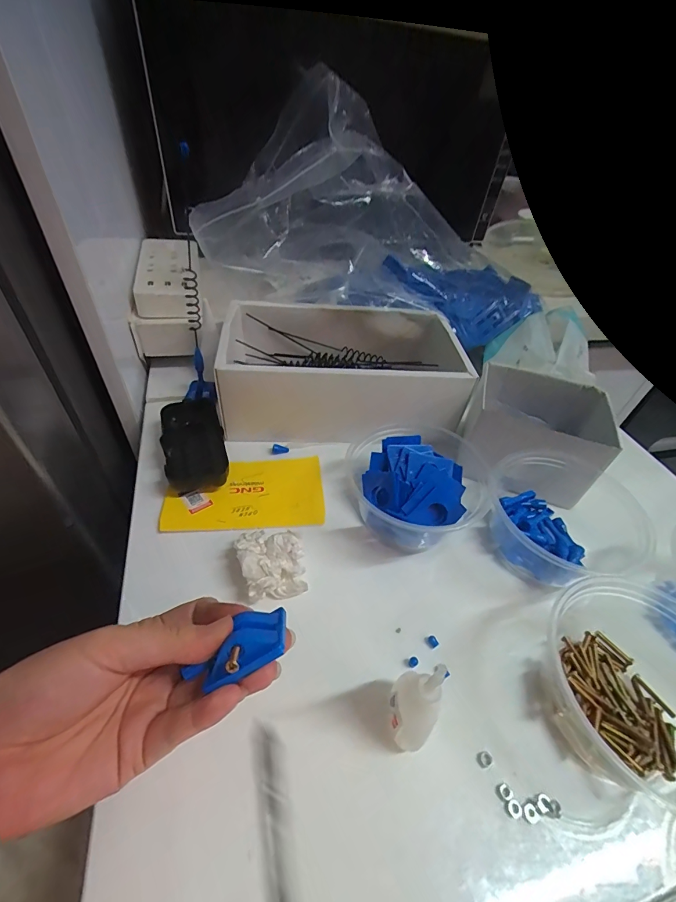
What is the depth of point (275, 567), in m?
0.272
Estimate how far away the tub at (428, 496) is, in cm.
32.8
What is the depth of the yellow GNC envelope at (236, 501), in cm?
34.1
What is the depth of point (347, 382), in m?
0.367
